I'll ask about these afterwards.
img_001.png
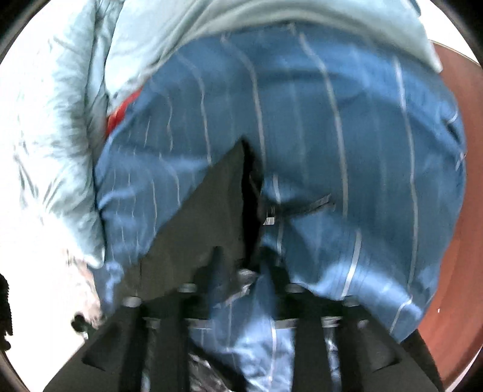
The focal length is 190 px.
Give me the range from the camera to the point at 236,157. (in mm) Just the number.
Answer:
152
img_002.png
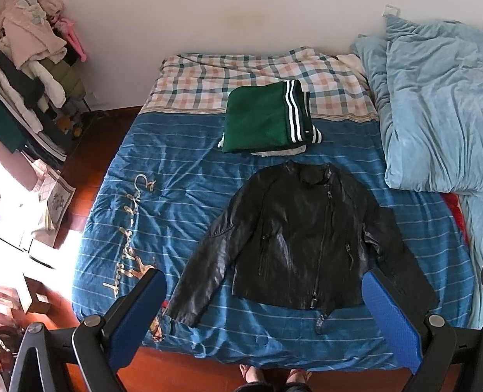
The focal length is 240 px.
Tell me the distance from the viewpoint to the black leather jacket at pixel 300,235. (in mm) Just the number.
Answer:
574
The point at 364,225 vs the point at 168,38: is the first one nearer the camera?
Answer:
yes
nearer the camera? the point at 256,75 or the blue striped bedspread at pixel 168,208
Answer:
blue striped bedspread at pixel 168,208
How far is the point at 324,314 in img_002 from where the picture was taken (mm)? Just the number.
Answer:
458
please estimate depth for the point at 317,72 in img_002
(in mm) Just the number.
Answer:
841
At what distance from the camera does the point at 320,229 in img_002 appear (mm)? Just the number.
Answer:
578
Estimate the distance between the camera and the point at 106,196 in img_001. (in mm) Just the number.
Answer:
309
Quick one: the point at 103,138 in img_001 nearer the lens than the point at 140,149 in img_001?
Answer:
no
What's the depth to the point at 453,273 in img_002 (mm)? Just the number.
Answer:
449
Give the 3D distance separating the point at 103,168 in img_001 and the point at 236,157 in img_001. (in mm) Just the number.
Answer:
306
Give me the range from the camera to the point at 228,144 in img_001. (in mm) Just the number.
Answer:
174
